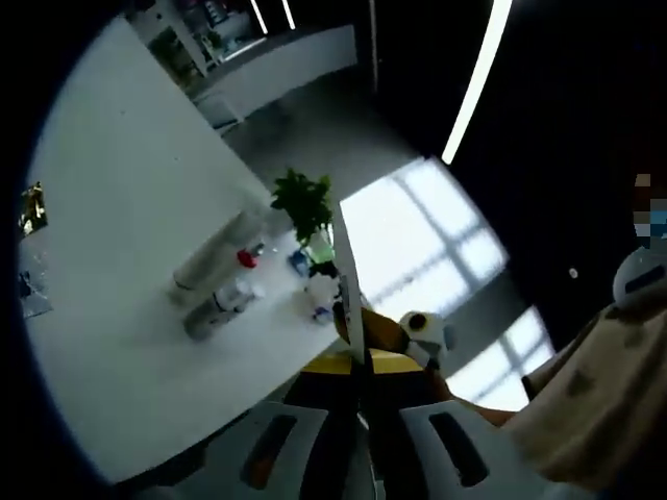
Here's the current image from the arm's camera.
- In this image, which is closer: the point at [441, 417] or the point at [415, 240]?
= point at [441, 417]
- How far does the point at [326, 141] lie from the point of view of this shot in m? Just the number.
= 2.63
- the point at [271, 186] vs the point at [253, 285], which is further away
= point at [271, 186]
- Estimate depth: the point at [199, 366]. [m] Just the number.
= 0.22
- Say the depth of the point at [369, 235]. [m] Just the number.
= 2.41
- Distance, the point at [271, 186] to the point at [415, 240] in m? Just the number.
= 1.87
